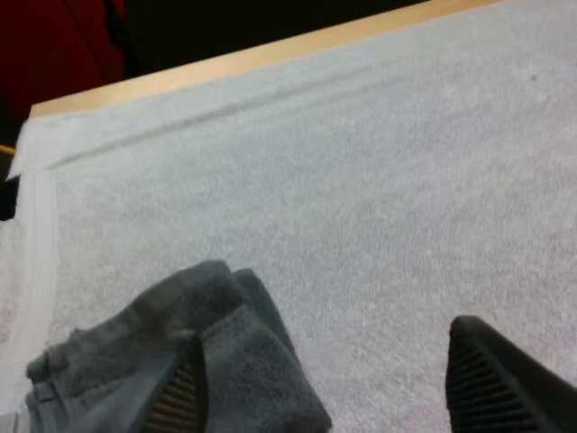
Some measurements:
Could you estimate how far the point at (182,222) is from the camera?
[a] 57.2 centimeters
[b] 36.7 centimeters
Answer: [b] 36.7 centimeters
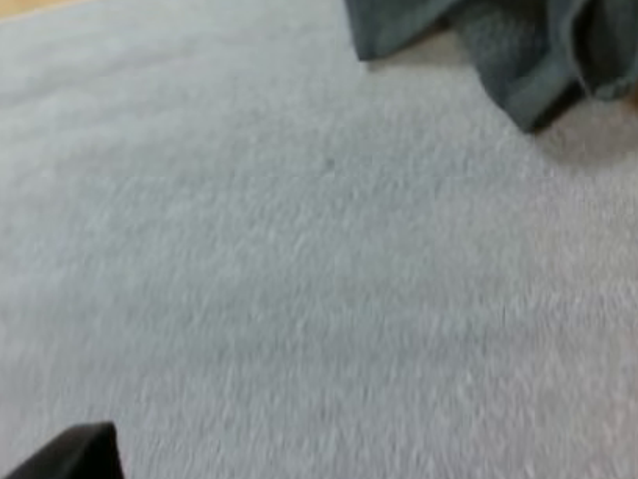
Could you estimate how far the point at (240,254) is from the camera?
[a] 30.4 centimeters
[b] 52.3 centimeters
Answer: [b] 52.3 centimeters
